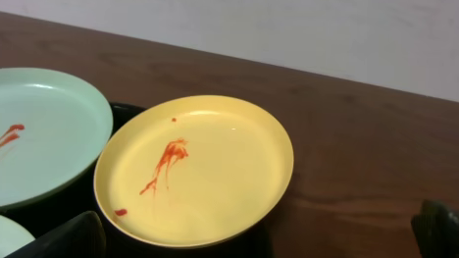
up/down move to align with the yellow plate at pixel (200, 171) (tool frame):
Down: 10.9 centimetres
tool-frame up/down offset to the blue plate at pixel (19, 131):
Down: 7.6 centimetres
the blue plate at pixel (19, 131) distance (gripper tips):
32.3 centimetres
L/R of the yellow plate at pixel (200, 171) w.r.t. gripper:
Left
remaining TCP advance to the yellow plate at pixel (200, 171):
19.0 centimetres
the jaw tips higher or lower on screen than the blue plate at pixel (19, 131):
Lower
